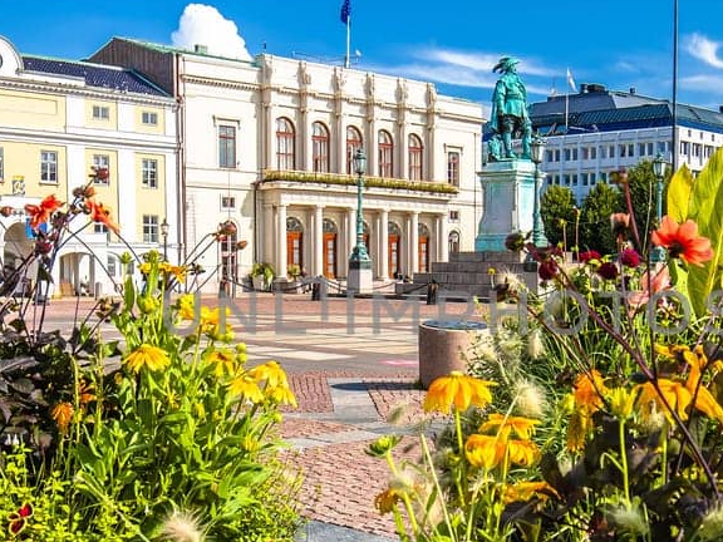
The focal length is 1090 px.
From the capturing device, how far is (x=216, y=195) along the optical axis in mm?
58468

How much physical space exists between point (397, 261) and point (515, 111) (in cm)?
2834

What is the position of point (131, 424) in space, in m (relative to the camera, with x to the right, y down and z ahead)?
(-0.59, 0.40, 2.89)

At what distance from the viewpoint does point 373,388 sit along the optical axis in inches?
501

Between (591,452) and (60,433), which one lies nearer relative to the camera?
(591,452)

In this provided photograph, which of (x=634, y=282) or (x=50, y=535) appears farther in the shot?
(x=634, y=282)

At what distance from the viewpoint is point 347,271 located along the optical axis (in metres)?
61.0

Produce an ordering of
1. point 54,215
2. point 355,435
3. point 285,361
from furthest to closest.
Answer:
1. point 285,361
2. point 355,435
3. point 54,215

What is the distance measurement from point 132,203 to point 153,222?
1.51m

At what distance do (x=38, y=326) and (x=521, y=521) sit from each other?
2.17 meters

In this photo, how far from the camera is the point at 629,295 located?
4779 millimetres

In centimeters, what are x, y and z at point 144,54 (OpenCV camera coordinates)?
(-1131, -1141, 5933)

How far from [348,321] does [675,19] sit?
25.8 metres

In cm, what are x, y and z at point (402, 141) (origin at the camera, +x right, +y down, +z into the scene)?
(256, -780, 6623)

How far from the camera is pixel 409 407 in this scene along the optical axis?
2.61 m

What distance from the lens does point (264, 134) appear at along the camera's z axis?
199ft

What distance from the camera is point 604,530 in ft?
6.17

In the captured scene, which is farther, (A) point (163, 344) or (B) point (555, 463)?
(A) point (163, 344)

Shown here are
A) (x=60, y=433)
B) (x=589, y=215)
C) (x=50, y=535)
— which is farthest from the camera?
(x=589, y=215)

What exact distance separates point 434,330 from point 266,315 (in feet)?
60.1

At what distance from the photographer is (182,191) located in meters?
57.3

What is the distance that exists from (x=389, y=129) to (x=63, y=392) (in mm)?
63731

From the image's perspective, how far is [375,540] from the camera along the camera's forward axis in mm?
5544
